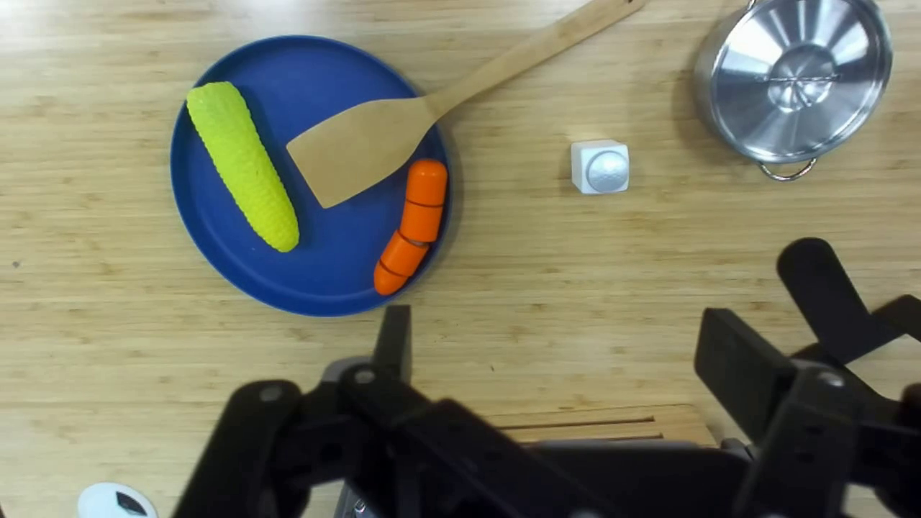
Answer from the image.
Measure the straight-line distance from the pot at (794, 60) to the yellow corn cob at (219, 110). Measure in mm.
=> Approximately 426 mm
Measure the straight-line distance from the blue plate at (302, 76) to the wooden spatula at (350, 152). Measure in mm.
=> Approximately 77 mm
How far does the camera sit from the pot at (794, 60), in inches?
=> Approximately 14.5 in
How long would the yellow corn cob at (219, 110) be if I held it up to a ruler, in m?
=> Approximately 0.147 m
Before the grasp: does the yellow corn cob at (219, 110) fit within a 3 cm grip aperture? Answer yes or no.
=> No
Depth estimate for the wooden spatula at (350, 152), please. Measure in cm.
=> Approximately 42.5 cm
